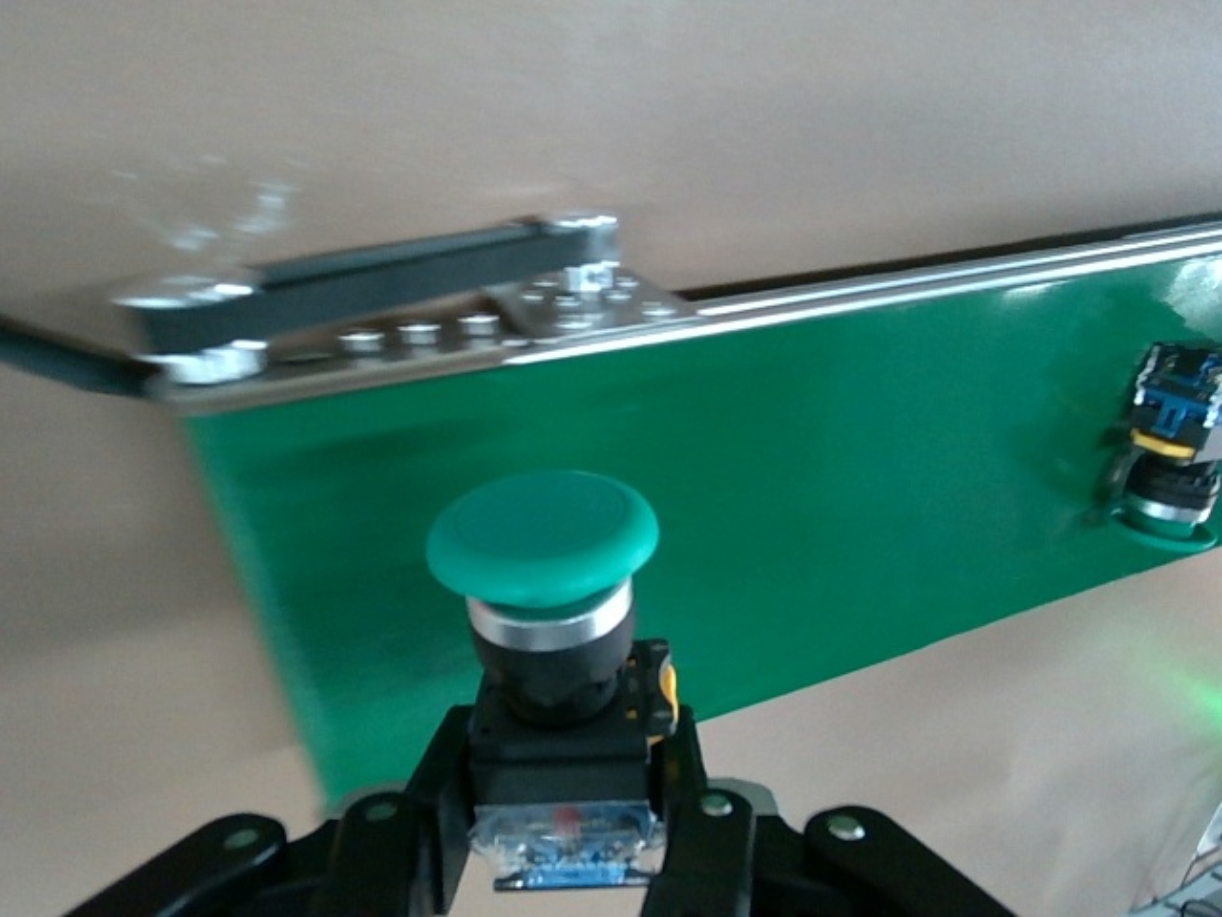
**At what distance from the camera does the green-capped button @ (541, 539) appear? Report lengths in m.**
The green-capped button @ (541, 539) sits about 0.120 m away.

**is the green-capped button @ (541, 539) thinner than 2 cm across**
no

